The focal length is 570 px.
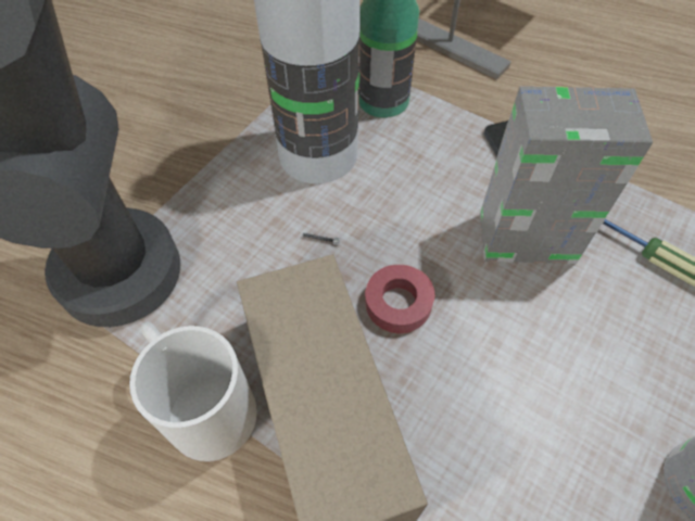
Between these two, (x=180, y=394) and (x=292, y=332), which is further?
(x=180, y=394)

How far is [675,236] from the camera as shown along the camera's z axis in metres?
0.574

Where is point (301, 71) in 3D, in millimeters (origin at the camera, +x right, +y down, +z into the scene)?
(-39, -162, 489)

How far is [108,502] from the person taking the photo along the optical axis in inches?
17.58

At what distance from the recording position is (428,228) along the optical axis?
0.582 m

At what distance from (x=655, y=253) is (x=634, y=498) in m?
0.227

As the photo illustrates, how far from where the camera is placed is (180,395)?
0.486 meters

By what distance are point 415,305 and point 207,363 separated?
7.34 inches

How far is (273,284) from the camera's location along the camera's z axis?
46.4cm

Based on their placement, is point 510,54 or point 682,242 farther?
point 510,54

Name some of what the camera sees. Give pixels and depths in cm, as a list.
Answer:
- box (560, 172): 44.6 cm
- mug (191, 390): 48.8 cm

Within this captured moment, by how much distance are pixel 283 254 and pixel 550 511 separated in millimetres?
322

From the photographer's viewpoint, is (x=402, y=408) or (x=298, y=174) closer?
(x=402, y=408)

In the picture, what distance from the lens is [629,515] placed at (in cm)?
43.7

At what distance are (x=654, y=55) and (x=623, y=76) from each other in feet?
0.202

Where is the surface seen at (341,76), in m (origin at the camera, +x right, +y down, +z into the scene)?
(-0.005, -0.163, 0.506)

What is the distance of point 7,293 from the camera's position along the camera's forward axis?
0.547 m

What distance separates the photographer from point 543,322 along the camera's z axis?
524 mm
